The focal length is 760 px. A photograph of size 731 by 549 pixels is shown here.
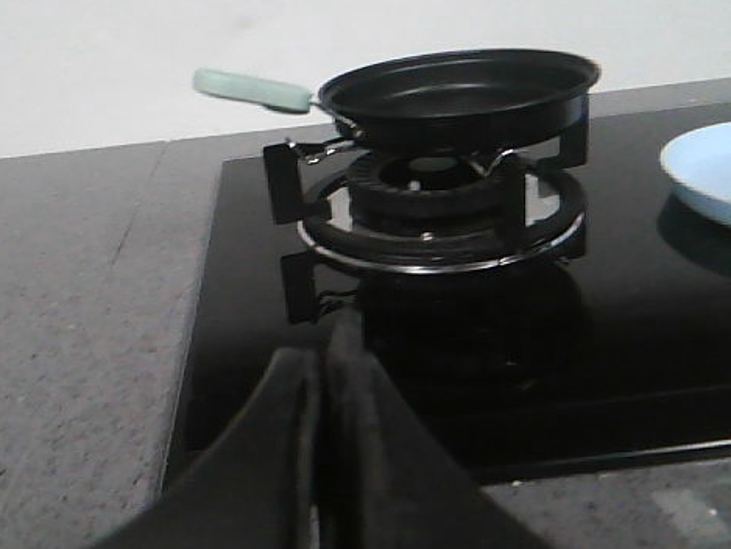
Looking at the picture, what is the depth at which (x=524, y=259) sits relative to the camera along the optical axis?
41.7 centimetres

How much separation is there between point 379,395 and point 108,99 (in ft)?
2.18

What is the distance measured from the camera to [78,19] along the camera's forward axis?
66.1 cm

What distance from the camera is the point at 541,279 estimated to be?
40.1 centimetres

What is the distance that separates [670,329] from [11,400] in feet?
0.98

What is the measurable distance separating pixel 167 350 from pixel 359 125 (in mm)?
154

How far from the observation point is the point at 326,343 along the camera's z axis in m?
0.36

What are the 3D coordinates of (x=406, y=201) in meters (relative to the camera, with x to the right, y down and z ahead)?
(0.023, -0.041, 0.431)

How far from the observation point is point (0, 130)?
69.8cm

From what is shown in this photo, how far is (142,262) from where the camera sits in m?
0.47

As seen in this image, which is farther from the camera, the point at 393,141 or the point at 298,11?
the point at 298,11

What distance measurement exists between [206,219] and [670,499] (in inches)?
14.06

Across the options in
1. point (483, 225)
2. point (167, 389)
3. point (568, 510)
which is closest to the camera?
point (568, 510)

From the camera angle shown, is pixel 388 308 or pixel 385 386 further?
pixel 388 308

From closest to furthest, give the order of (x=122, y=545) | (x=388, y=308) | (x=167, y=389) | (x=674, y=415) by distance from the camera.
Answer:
(x=122, y=545)
(x=674, y=415)
(x=167, y=389)
(x=388, y=308)

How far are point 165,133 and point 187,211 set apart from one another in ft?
0.68

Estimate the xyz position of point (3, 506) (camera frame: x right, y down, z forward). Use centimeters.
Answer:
(-13.4, 8.6, 28.6)

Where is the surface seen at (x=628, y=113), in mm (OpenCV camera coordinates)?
(232, -143, 681)

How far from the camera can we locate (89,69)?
0.68 meters

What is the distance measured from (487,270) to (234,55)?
0.39m

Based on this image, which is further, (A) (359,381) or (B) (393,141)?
(B) (393,141)

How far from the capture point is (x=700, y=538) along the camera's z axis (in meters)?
0.25

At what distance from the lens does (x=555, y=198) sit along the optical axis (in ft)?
1.56
